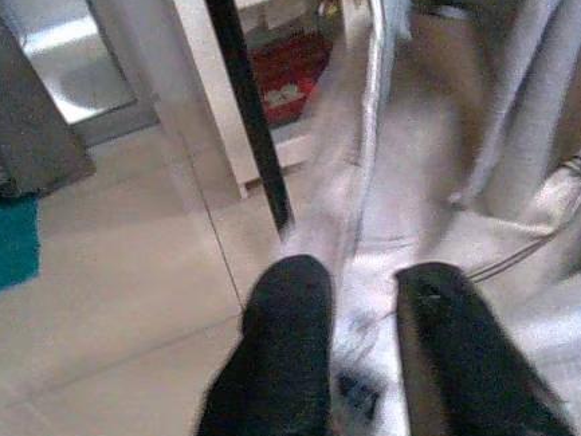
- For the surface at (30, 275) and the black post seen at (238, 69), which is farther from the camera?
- The surface at (30, 275)
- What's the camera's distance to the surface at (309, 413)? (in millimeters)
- 61 millimeters
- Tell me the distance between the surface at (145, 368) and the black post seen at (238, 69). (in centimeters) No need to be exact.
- 64 centimeters
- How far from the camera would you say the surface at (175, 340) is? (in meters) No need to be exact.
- 0.96 meters
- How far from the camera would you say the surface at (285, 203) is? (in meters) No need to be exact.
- 0.57 meters
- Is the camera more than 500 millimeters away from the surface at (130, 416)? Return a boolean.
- True
